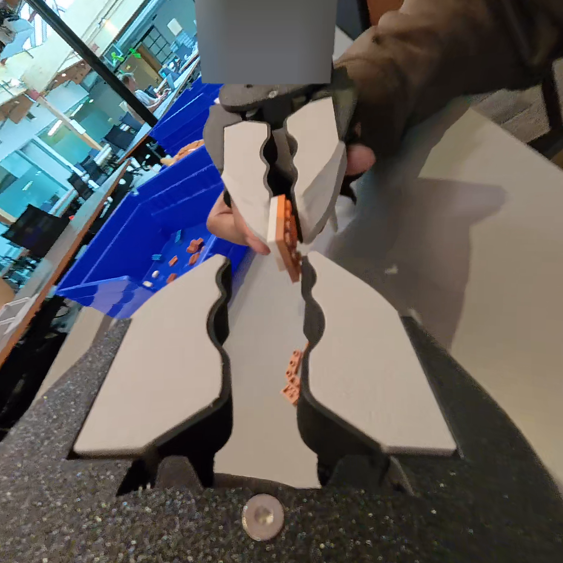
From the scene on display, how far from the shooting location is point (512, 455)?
2.49 inches

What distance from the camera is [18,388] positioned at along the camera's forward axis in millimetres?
1808

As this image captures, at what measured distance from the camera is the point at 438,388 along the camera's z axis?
7.5 cm

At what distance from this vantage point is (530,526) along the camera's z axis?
0.05 metres

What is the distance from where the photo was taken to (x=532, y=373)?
16.6 centimetres

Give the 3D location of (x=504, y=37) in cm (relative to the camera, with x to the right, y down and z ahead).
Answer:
(19.2, -21.1, 30.8)

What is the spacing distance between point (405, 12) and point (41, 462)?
39.6 cm

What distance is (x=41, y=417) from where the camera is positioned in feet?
0.22

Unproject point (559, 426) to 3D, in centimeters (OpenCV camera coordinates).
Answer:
(11.6, 6.1, 14.9)

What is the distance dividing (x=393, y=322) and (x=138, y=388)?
0.07 meters

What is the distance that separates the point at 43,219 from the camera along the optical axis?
3023mm

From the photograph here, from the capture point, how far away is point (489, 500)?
2.22 inches

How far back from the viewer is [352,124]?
18.5 cm

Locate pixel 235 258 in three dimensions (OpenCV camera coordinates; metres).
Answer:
(-0.056, -0.025, 0.398)
